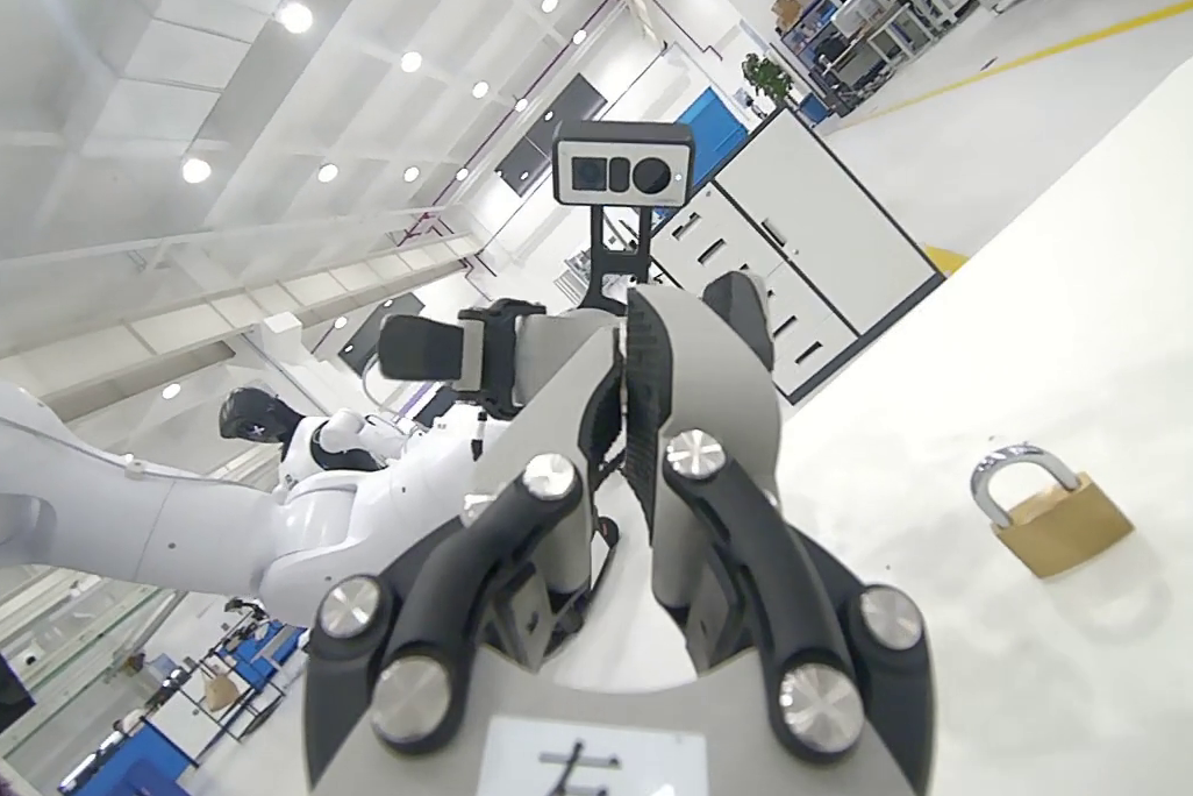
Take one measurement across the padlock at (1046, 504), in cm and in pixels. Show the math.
Actual span ≈ 4.3 cm
Opposite edges: (1003, 543), (1081, 473)
Span in the image = √((1081 - 1003)² + (543 - 473)²) = 105 px
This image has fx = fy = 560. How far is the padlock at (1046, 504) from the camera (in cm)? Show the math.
Distance from the camera = focal length × actual span / span in the image = 560 × 4.3 / 105 = 22.9 cm
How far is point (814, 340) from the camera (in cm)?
221.4
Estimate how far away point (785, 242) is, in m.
2.144
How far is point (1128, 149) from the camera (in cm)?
39.7
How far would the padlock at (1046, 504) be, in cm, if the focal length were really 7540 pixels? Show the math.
Distance from the camera = focal length × actual span / span in the image = 7540 × 4.3 / 105 = 308.8 cm
